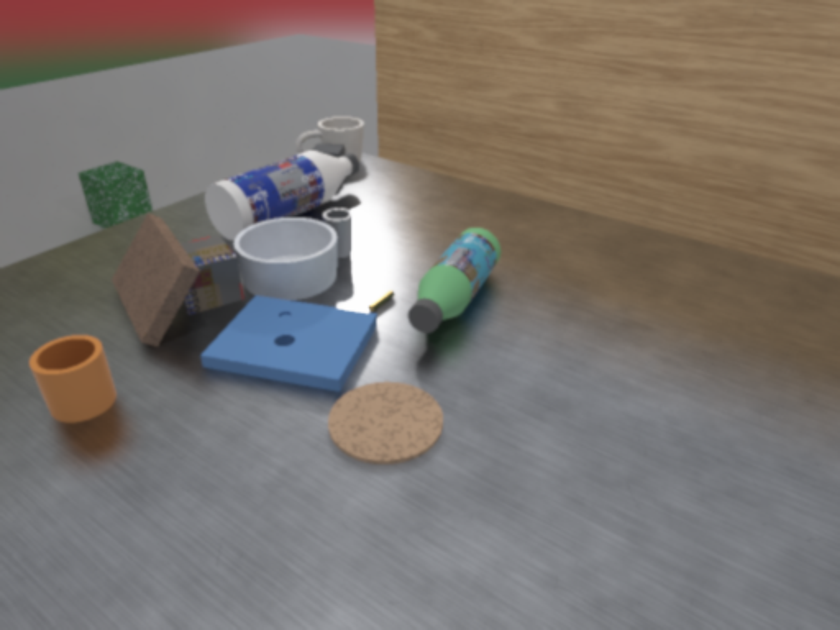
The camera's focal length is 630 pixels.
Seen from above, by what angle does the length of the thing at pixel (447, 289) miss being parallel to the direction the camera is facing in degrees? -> 23°
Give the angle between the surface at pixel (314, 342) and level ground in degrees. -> 0°
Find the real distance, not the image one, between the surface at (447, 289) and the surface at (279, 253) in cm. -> 23.3 centimetres
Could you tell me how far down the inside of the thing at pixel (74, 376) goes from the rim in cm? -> 4.6 centimetres
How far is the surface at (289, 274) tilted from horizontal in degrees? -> 87°
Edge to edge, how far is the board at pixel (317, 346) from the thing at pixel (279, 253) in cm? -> 1.3 centimetres
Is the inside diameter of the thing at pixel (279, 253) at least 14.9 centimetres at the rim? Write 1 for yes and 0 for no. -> 0
